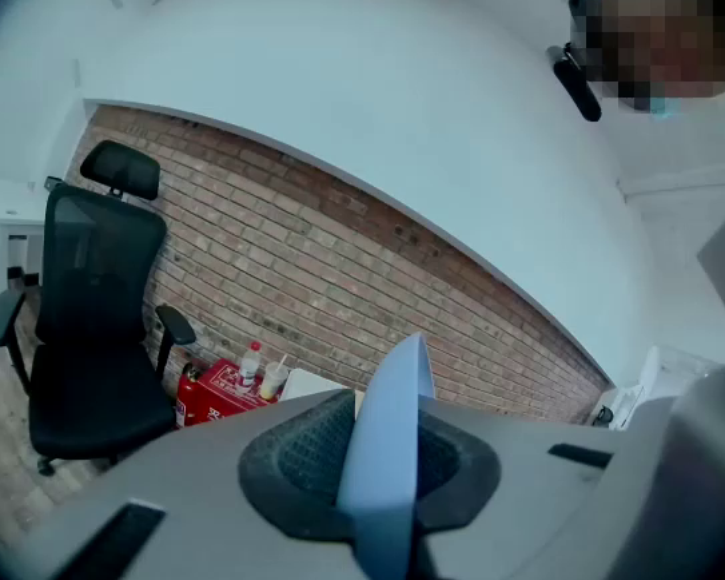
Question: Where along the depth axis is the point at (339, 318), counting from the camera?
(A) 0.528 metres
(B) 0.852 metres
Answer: (B) 0.852 metres

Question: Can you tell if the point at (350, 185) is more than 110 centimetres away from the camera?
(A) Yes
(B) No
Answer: (B) No

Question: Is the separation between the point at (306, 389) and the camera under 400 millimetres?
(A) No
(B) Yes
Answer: (A) No

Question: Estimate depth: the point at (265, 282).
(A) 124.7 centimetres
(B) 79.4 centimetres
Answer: (B) 79.4 centimetres

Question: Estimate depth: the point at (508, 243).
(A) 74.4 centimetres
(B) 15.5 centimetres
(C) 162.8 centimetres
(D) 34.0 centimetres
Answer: (A) 74.4 centimetres

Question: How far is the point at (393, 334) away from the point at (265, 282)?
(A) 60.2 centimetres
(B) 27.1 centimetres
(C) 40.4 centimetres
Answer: (A) 60.2 centimetres

